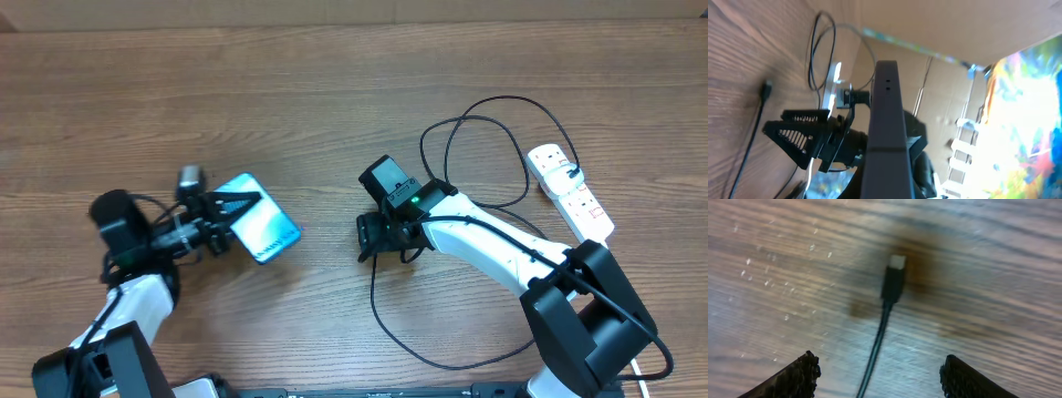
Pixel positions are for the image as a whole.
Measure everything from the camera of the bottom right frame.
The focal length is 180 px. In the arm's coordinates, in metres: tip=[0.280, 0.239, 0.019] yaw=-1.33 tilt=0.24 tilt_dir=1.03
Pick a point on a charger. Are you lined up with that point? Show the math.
Charger: at (891, 285)
Where the gripper would land: (890, 338)
Error right in the image ≈ 0.001 m
Error up in the image ≈ 0.038 m
Image right, in the arm's axes = (cos(yaw), sin(yaw)) = (cos(-1.33), sin(-1.33)) = (0.238, -0.971)
Image up, in the arm's axes = (-sin(yaw), cos(yaw)) = (0.971, 0.238)
Move = error right × image right + error up × image up = 0.001 × (0.238, -0.971) + 0.038 × (0.971, 0.238) = (0.037, 0.008) m
New position = tip + move = (0.280, 0.239) + (0.037, 0.008) = (0.317, 0.247) m
Distance to move = √(0.037² + 0.008²) = 0.038 m
Lined up (within 0.02 m)? 0.038 ≥ 0.02, so no
